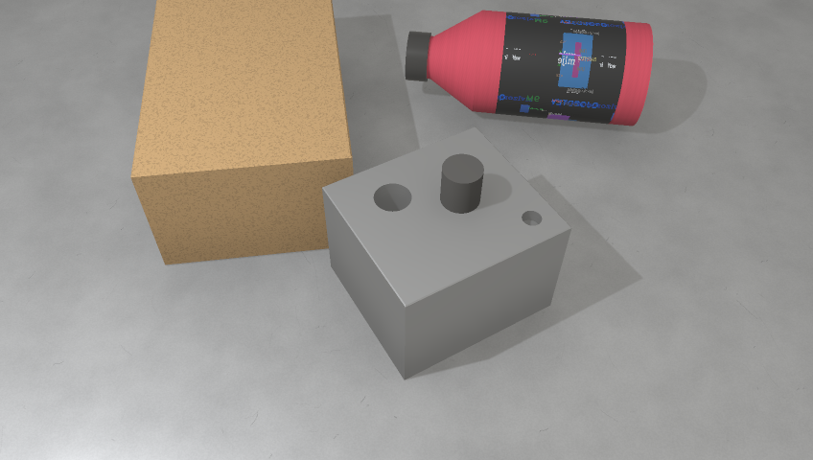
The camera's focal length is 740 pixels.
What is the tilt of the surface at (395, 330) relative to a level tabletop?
90°.
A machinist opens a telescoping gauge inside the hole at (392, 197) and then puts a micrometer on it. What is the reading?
0.7 inches.
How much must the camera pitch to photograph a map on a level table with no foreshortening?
40°.
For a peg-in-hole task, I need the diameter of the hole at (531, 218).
0.4 inches.
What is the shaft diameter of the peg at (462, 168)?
0.7 inches.
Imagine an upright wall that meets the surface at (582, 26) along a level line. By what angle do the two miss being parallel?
87°.
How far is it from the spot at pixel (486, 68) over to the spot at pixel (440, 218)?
5.3 inches.
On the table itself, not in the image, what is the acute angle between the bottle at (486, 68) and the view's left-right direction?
7°.
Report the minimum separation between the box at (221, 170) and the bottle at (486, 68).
1.6 inches.
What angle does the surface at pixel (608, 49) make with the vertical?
62°.
